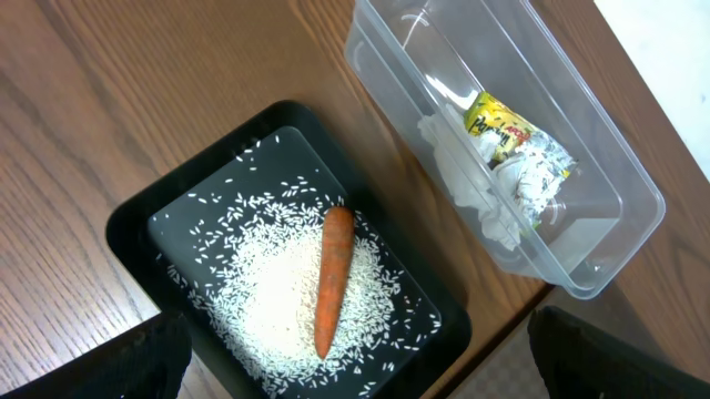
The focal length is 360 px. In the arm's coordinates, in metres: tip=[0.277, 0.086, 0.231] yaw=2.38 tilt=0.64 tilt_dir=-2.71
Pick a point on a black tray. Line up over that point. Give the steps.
Black tray: pixel (128, 226)
Spot straight below the gripper: (285, 270)
Error right in the picture ≈ -0.129 m
Error up in the picture ≈ 0.036 m
Picture right, in the arm's axes = (cos(yaw), sin(yaw)) = (cos(2.38), sin(2.38)) = (-0.724, 0.690)
Picture up, in the arm's axes = (-sin(yaw), cos(yaw)) = (-0.690, -0.724)
Move = error right × picture right + error up × picture up = -0.129 × (-0.724, 0.690) + 0.036 × (-0.690, -0.724) = (0.069, -0.115) m
Goal = tip + move = (0.277, 0.086) + (0.069, -0.115) = (0.346, -0.029) m
Distance to move = √(0.069² + (-0.115)²) = 0.134 m
Already lined up (within 0.02 m)? 0.134 ≥ 0.02, so no
